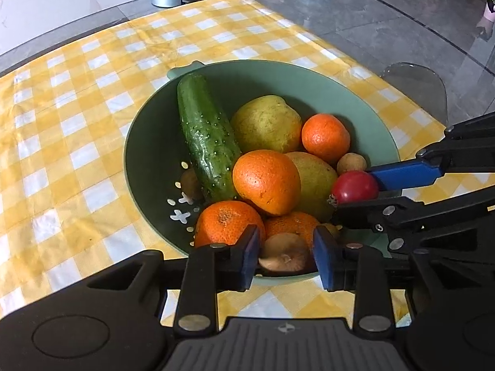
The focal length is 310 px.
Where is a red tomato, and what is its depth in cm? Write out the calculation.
Position in the image: (356, 185)
Endpoints: (331, 190), (376, 182)
Apparent span = sqrt((376 - 331)^2 + (190 - 182)^2) = 46 px
Physical span: about 3.0 cm
Depth = focal length * physical span / apparent span = 310 * 3.0 / 46 = 20.2 cm
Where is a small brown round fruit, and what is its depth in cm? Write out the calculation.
Position in the image: (351, 161)
Endpoints: (336, 165), (365, 160)
Apparent span = sqrt((365 - 336)^2 + (165 - 160)^2) = 29 px
Physical span: about 2.4 cm
Depth = focal length * physical span / apparent span = 310 * 2.4 / 29 = 25.7 cm
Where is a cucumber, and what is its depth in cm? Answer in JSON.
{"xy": [214, 150], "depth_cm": 21.4}
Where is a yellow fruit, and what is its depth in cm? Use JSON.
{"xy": [264, 124], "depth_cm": 25.0}
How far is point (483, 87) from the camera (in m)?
1.41
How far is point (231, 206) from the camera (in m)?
0.18
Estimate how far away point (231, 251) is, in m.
0.11
